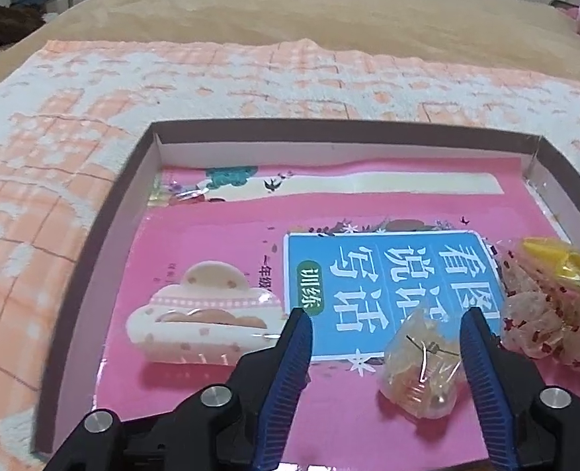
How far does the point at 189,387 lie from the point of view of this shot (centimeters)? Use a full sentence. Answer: The camera sees the point at 189,387 at a depth of 17.0 cm.
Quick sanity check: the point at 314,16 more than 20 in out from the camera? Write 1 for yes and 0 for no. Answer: 1
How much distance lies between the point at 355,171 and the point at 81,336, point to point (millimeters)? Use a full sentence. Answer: From the point at 355,171 to the point at 81,336 it is 205 mm.
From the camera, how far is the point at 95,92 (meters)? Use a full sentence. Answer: The range from the camera to the point at 95,92 is 0.394 m.
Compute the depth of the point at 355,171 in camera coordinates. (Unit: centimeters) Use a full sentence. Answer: Measured from the camera, the point at 355,171 is 28.1 cm away.
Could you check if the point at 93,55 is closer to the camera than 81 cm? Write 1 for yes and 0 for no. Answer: 1
